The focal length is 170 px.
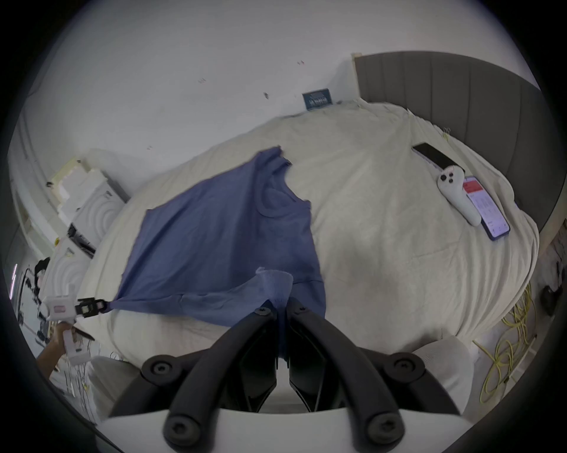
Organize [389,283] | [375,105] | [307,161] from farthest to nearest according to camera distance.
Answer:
[375,105], [307,161], [389,283]

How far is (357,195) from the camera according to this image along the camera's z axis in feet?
0.987

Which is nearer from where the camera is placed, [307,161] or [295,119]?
[307,161]

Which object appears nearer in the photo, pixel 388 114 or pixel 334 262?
pixel 334 262

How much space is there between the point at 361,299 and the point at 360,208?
0.160 metres

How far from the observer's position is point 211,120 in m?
0.925

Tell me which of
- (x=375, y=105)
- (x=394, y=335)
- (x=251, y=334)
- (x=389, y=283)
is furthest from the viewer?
(x=375, y=105)

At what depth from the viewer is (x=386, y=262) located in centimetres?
21.2

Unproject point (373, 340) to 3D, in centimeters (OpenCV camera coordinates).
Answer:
(11.3, 14.4, 16.1)

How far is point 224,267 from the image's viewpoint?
283 millimetres

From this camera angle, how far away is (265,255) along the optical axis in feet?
0.929

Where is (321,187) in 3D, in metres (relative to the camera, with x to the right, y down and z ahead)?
(0.080, -0.084, 0.345)

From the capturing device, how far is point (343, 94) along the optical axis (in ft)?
2.805

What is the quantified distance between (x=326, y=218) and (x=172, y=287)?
34.9 cm

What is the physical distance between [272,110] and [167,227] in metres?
0.956

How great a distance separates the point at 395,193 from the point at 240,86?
108.5 centimetres

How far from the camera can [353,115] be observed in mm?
565

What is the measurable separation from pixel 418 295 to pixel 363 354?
19.8cm

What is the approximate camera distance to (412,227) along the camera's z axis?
224 millimetres

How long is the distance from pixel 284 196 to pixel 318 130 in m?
0.374

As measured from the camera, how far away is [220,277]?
0.897 ft

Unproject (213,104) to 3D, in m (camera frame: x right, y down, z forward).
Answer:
(-0.463, -0.808, 0.847)

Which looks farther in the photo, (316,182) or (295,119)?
(295,119)
